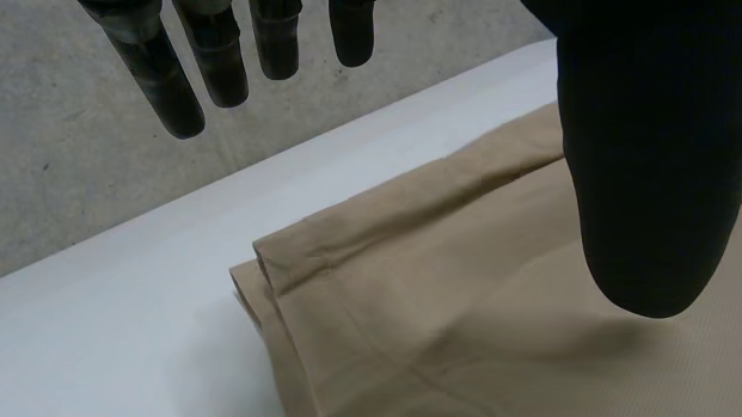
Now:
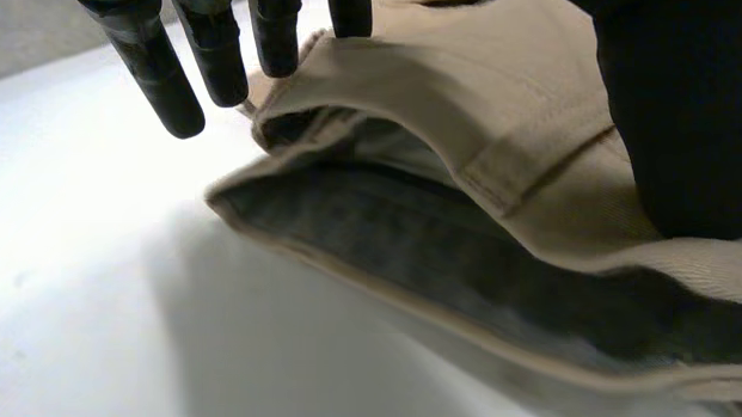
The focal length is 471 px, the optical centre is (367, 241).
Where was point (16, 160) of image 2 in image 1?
[151, 306]
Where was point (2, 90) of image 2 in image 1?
[122, 236]
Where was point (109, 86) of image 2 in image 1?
[219, 226]
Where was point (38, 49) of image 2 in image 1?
[149, 196]
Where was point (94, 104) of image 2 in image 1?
[211, 245]
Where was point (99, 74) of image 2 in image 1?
[207, 215]
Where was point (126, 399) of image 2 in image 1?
out of view
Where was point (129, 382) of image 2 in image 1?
out of view
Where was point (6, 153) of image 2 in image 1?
[140, 299]
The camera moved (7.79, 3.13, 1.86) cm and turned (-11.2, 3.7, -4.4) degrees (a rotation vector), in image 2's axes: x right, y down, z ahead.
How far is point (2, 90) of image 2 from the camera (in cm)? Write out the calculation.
In image 1: (122, 236)
Lens distortion: small
Without the rotation = (122, 236) rotated by (11.2, -3.7, 4.4) degrees = (80, 119)
Parallax in x = 80 - 2 = 78 px
Pixels from centre = 80 - 367 = -287 px
Depth = (focal length * move right - pixels from centre * move ahead) / parallax = (471 * 7.79 - (-287) * 1.86) / 78 = (3669.09 - (-533.82)) / 78 = 4202.91 / 78 = 53.9 cm
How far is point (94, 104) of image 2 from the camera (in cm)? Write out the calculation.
In image 1: (211, 245)
Lens distortion: small
Without the rotation = (211, 245) rotated by (11.2, -3.7, 4.4) degrees = (177, 137)
Parallax in x = 177 - 94 = 83 px
Pixels from centre = 177 - 367 = -190 px
Depth = (focal length * move right - pixels from centre * move ahead) / parallax = (471 * 7.79 - (-190) * 1.86) / 83 = (3669.09 - (-353.4)) / 83 = 4022.49 / 83 = 48.5 cm
